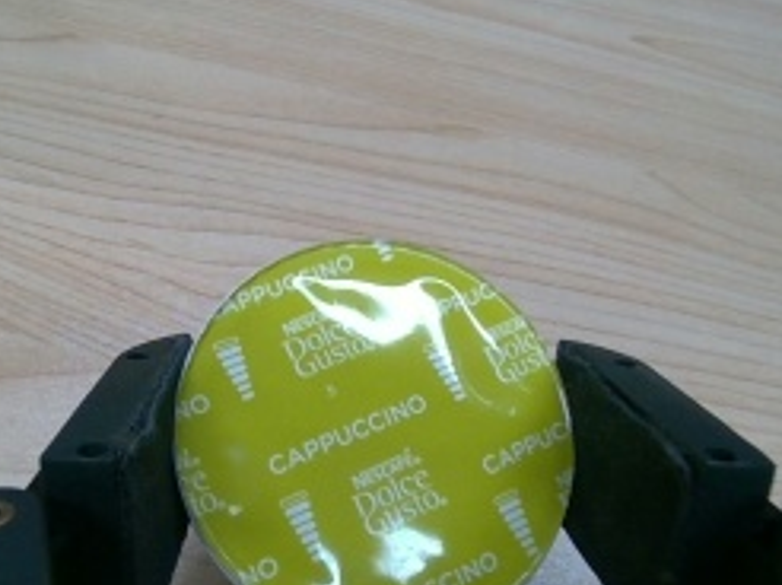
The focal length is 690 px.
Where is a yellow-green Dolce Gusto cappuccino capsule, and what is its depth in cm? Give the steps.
Location: (376, 456)
Opposite edges: (176, 445), (570, 445)
Size in pixels = 570 - 176 = 394 px
True size ~ 4.6 cm
Distance from the camera = focal length * true size / size in pixels = 690 * 4.6 / 394 = 8.1 cm
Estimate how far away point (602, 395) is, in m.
0.081
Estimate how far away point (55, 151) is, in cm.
16.5
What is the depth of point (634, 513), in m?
0.075
